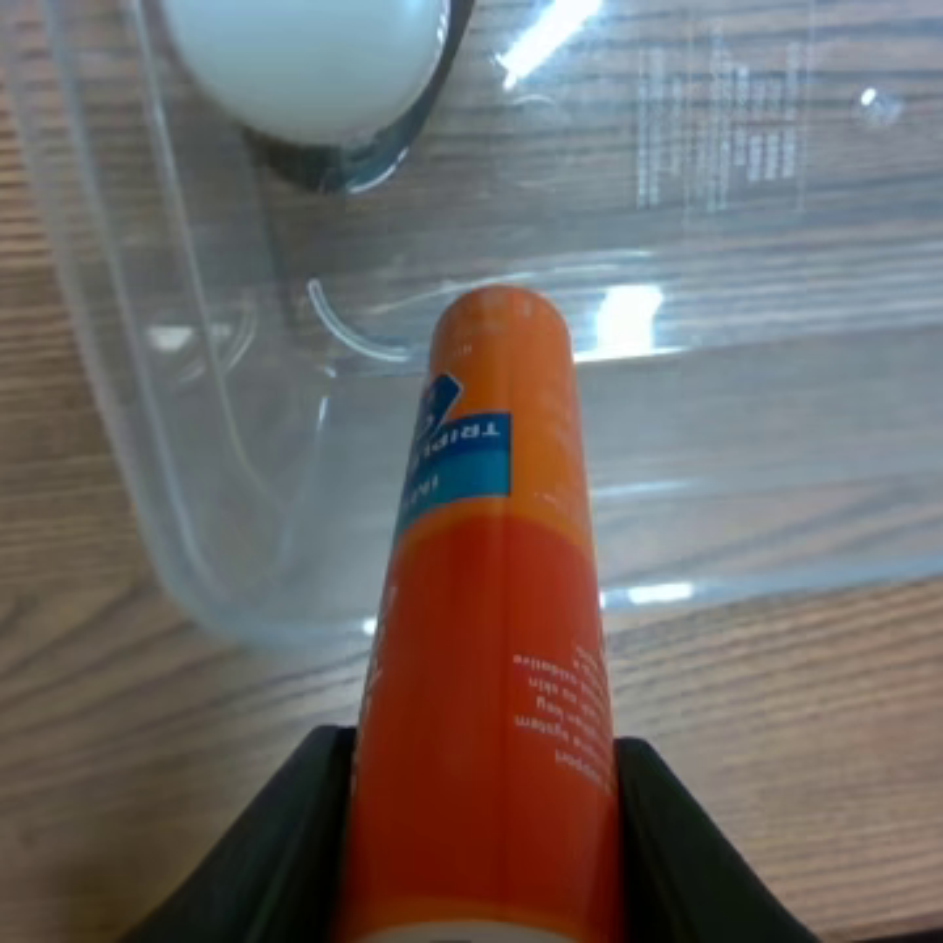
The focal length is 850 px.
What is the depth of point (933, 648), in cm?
27.9
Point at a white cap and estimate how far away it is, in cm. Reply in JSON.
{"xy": [318, 66], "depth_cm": 8.9}
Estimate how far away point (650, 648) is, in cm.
27.0
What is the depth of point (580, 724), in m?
0.08
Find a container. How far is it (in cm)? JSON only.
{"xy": [905, 226], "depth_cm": 21.9}
